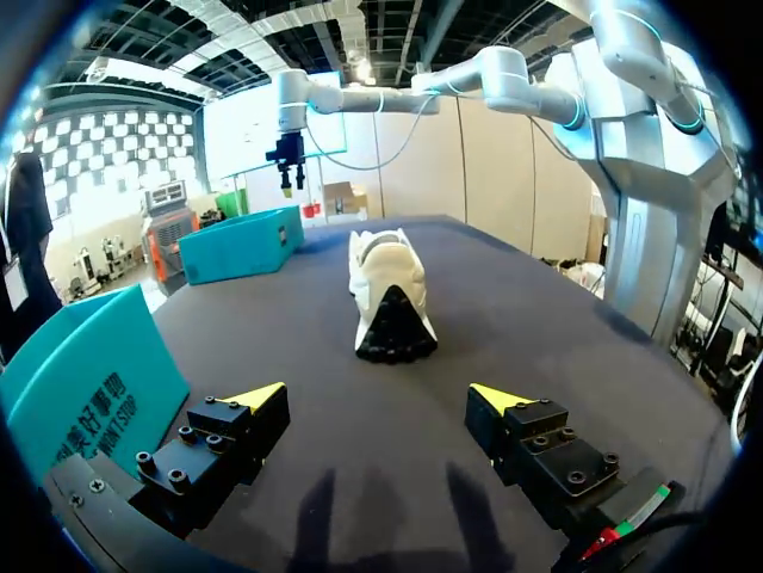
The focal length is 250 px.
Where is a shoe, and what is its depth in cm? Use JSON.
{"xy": [396, 333], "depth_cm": 25.5}
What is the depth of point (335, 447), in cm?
17.4
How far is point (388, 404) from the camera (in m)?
0.215
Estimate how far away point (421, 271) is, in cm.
25.6
